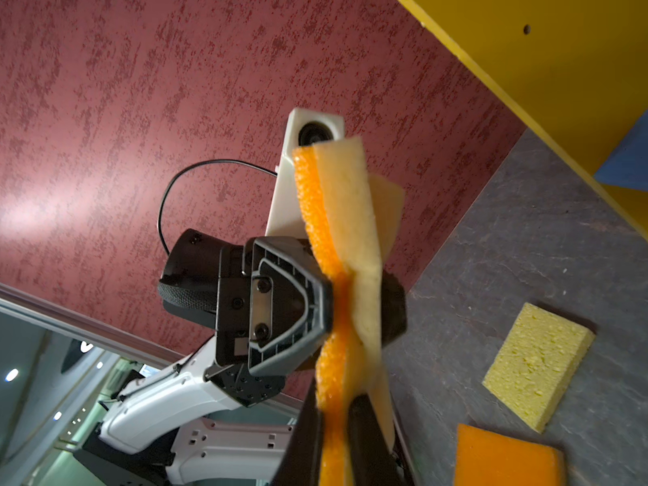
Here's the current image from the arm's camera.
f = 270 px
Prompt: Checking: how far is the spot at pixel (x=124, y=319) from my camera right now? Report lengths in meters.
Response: 0.648 meters

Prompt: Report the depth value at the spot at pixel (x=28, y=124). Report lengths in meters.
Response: 0.498 meters

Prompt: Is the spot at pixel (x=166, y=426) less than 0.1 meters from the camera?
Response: No

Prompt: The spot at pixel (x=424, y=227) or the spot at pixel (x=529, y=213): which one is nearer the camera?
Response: The spot at pixel (x=529, y=213)

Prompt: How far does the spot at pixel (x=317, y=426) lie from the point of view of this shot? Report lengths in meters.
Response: 0.071 meters

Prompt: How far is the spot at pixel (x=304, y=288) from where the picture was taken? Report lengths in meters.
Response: 0.105 meters

